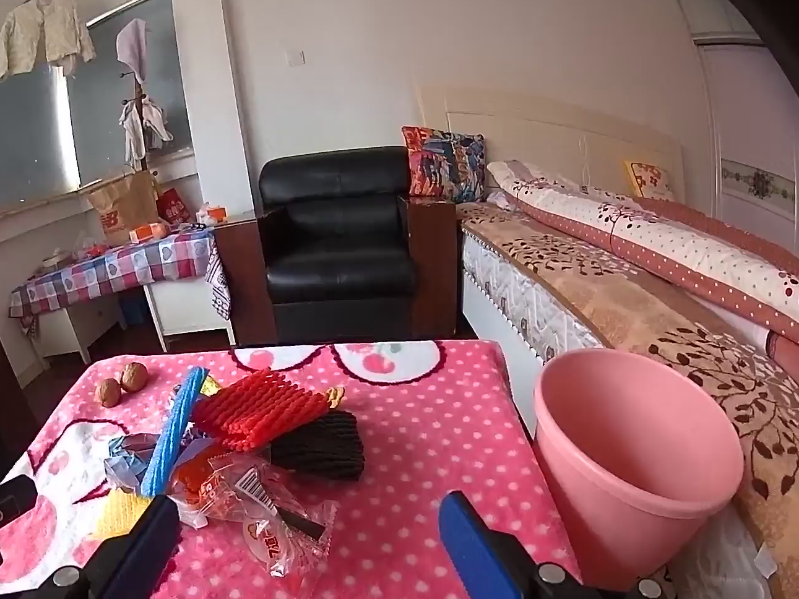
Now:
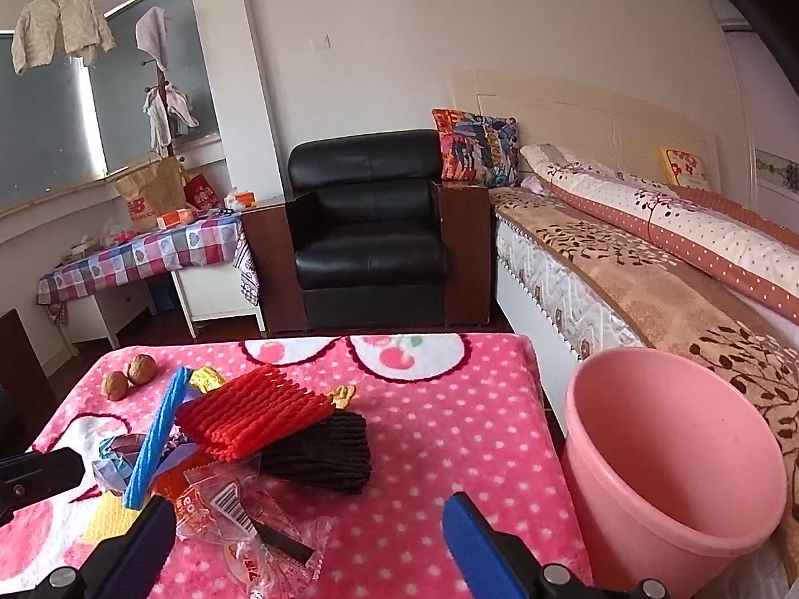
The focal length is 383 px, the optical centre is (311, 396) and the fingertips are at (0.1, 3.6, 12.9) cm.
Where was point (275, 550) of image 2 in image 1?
[292, 527]
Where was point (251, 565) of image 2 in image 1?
[271, 543]
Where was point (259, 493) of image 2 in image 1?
[270, 480]
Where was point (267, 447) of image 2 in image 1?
[276, 439]
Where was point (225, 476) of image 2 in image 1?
[243, 464]
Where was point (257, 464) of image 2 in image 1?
[267, 454]
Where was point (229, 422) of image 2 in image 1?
[243, 416]
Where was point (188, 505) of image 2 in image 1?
[210, 491]
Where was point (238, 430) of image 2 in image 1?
[254, 422]
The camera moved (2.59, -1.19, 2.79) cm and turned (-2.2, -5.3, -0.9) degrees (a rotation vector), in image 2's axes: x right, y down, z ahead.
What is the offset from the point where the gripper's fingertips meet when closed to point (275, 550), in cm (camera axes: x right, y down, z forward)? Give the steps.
In image 1: (292, 527)
Lens distortion: small
Without the rotation = (292, 527) rotated by (2.2, 5.3, 0.9) degrees = (326, 511)
Parallax in x = 326 - 275 = 51 px
Pixels from centre = 326 - 311 = 15 px
Depth = (focal length * move right - pixels from centre * move ahead) / parallax = (383 * 2.59 - 15 * 2.79) / 51 = (991.97 - 41.85) / 51 = 950.12 / 51 = 18.6 cm
Right of the camera ≈ -1.9 cm
Down from the camera ≈ 7.9 cm
From the fingertips = (right, down, depth) - fingertips = (-1.9, 7.9, 18.6) - (0.1, 3.6, 12.9) = (-2.0, 4.3, 5.7) cm
Between the fingers? no
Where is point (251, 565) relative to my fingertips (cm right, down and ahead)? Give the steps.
In image 1: (271, 543)
Lens distortion: small
Without the rotation = (271, 543) rotated by (2.2, 5.3, 0.9) degrees = (305, 525)
Parallax in x = 305 - 251 = 54 px
Pixels from centre = 305 - 311 = -6 px
Depth = (focal length * move right - pixels from centre * move ahead) / parallax = (383 * 2.59 - (-6) * 2.79) / 54 = (991.97 - (-16.74)) / 54 = 1008.71 / 54 = 18.7 cm
Right of the camera ≈ -3.2 cm
Down from the camera ≈ 9.0 cm
From the fingertips = (right, down, depth) - fingertips = (-3.2, 9.0, 18.7) - (0.1, 3.6, 12.9) = (-3.3, 5.4, 5.8) cm
Between the fingers? no
